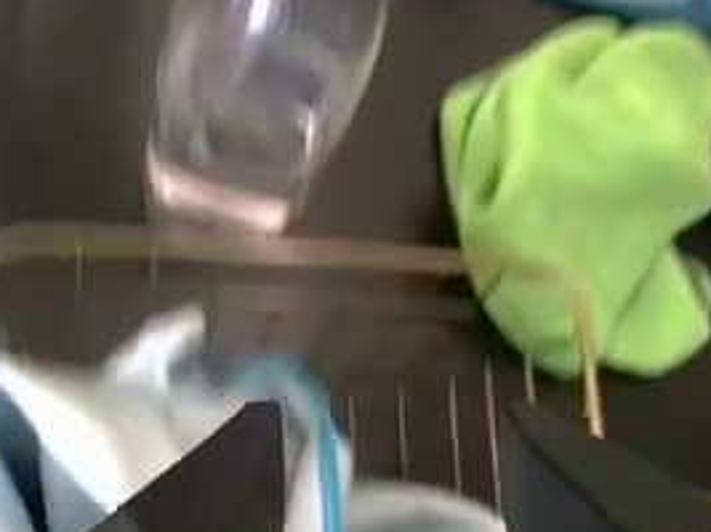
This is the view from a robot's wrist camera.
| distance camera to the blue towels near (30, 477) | 239 millimeters |
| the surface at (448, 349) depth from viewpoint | 440 millimeters |
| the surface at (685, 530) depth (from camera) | 71 millimeters |
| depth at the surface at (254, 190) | 361 millimeters |
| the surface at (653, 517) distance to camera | 73 millimeters |
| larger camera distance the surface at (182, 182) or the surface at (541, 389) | the surface at (541, 389) |
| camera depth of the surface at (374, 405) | 419 millimeters |
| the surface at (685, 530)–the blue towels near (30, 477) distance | 209 millimeters |
